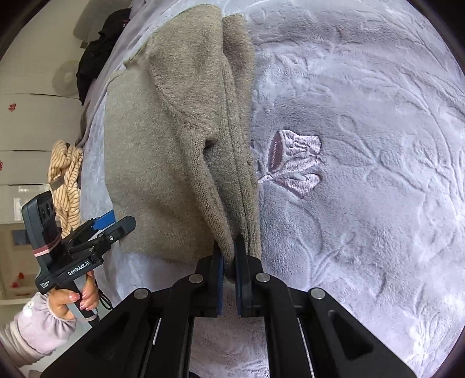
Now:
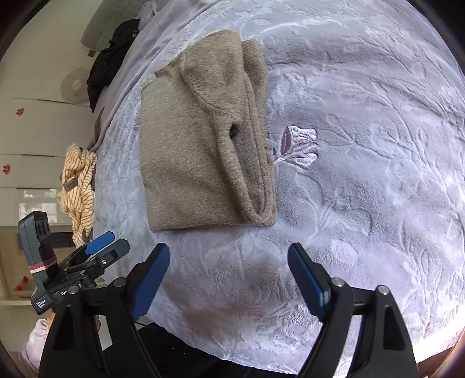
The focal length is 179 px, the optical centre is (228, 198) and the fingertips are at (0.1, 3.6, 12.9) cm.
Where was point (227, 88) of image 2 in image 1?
[197, 79]
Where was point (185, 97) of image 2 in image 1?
[148, 94]
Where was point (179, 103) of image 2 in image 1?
[141, 101]
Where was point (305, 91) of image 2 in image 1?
[305, 79]
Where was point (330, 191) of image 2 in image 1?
[334, 237]
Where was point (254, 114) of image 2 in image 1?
[235, 117]
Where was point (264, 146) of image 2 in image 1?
[247, 162]
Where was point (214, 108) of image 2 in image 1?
[179, 114]
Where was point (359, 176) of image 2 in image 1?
[380, 220]
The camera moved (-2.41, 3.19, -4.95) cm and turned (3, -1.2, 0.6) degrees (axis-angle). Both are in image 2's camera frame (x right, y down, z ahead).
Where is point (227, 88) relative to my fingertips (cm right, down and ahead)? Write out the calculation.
Same point in image 1: (197, 79)
Lens distortion: too large to triangulate
Estimated depth ≈ 16.5 cm
Right of the camera ≈ -0.1 cm
Down from the camera ≈ -11.8 cm
Offset = (right, down, depth) - fingertips = (-0.1, -11.8, 16.5) - (0.1, 3.6, 12.9) = (-0.2, -15.4, 3.6) cm
Would closing now pinch that exact spot? no
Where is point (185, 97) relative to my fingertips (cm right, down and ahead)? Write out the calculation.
Same point in image 1: (148, 94)
Lens distortion: too large to triangulate
Estimated depth ≈ 20.0 cm
Right of the camera ≈ -5.5 cm
Down from the camera ≈ -13.0 cm
Offset = (right, down, depth) - fingertips = (-5.5, -13.0, 20.0) - (0.1, 3.6, 12.9) = (-5.6, -16.6, 7.1) cm
Would closing now pinch that exact spot? no
